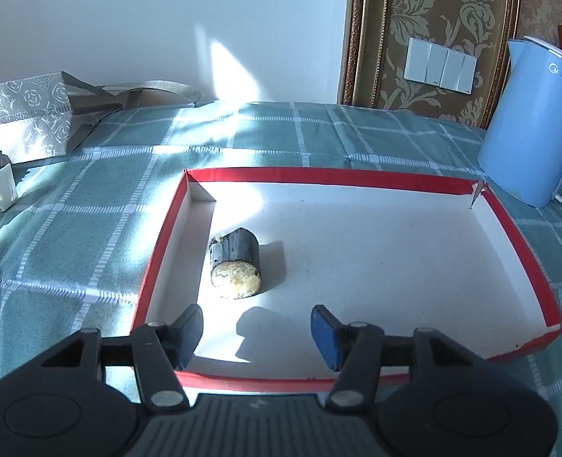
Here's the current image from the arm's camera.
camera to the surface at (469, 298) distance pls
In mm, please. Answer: Roughly 219 mm.
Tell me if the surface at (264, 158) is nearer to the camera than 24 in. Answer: Yep.
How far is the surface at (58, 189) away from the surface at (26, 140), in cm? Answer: Roughly 12.9 cm.
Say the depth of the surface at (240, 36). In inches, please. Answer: Roughly 21.0 in.
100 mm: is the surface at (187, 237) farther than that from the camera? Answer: Yep.
